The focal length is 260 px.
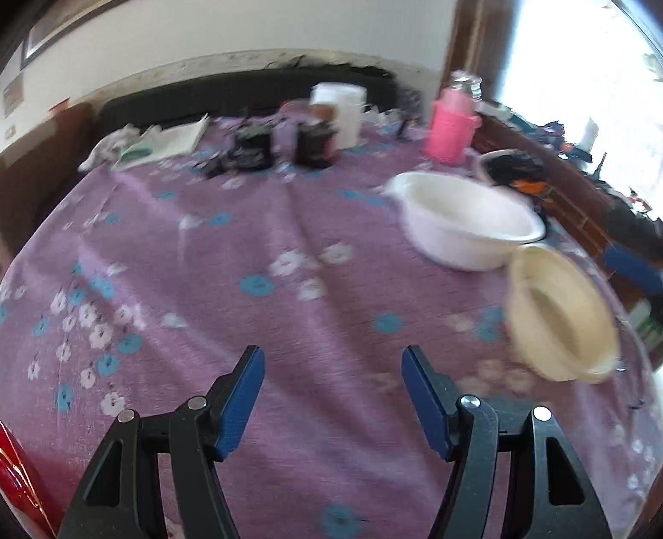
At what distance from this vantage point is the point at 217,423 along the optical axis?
0.064 metres

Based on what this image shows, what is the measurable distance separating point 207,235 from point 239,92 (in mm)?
1292

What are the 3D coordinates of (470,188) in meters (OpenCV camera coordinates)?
(0.156, -0.093, 0.256)

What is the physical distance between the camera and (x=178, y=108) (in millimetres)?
1025

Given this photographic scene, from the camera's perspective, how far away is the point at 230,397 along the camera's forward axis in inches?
2.95

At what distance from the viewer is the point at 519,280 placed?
16.1 centimetres

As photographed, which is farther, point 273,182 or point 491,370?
point 273,182

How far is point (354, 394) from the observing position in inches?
5.40

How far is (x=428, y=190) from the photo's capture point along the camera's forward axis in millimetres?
257

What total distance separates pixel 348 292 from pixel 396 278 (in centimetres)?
4.5

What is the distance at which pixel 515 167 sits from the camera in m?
0.321

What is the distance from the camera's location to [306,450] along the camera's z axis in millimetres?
114

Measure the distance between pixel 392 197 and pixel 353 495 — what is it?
0.295m

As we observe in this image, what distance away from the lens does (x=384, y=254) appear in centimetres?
23.0

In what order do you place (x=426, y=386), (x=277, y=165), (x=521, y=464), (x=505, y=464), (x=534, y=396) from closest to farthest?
(x=521, y=464) < (x=426, y=386) < (x=505, y=464) < (x=534, y=396) < (x=277, y=165)

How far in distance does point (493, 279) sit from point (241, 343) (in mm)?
234

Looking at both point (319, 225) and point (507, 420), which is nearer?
point (507, 420)

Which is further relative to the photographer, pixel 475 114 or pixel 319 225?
pixel 475 114

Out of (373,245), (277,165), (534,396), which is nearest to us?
(534,396)

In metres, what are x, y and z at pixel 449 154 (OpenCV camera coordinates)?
(0.216, -0.213, 0.414)

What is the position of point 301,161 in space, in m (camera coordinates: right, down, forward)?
(-0.041, -0.149, 0.339)

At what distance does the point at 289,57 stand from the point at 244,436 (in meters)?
1.703

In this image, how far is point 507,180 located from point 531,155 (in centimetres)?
8.2
